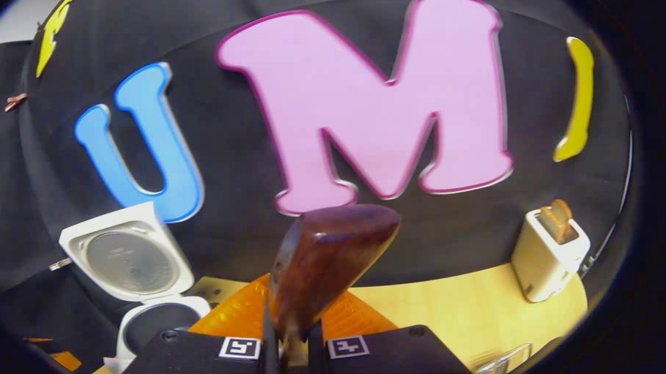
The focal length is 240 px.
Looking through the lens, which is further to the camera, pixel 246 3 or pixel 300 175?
pixel 300 175

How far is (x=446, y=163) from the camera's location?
0.939ft

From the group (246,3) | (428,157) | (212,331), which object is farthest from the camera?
(428,157)

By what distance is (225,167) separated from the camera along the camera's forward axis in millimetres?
306

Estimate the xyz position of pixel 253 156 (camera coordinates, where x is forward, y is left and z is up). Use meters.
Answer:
(0.297, 0.106, 0.046)

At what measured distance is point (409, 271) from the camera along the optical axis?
0.454 meters

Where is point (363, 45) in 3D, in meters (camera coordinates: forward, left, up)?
(0.207, -0.041, 0.168)

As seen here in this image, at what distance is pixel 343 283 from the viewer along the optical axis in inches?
2.70

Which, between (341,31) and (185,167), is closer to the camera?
(341,31)

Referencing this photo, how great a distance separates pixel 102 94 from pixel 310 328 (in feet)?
1.411

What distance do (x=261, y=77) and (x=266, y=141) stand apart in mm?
93

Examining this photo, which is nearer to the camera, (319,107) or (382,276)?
(319,107)

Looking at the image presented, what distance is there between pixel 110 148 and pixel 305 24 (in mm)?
364

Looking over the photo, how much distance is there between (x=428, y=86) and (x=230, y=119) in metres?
0.247

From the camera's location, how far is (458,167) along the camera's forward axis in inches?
11.35

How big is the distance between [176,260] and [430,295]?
0.576m

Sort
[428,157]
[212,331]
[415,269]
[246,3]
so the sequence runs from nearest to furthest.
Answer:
[212,331], [246,3], [428,157], [415,269]

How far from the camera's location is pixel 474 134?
257 mm

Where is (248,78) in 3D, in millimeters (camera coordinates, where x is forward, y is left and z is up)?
(232, 92, 143)

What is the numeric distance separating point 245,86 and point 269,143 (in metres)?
0.088

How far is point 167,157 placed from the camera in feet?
0.950

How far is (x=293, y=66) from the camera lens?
222mm

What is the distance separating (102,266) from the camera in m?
0.271
